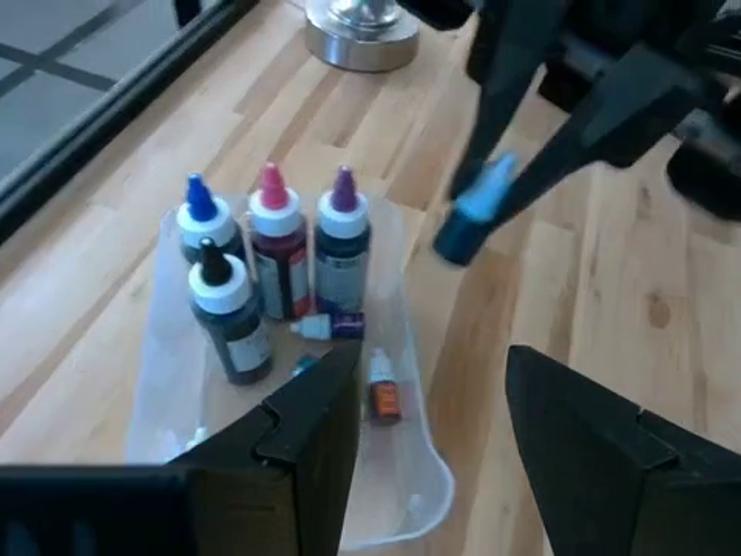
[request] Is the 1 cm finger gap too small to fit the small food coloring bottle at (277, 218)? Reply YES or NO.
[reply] YES.
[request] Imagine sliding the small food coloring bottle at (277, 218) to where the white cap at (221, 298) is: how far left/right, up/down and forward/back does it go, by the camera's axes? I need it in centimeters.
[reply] Left 2.0 cm, down 4.3 cm, back 3.0 cm.
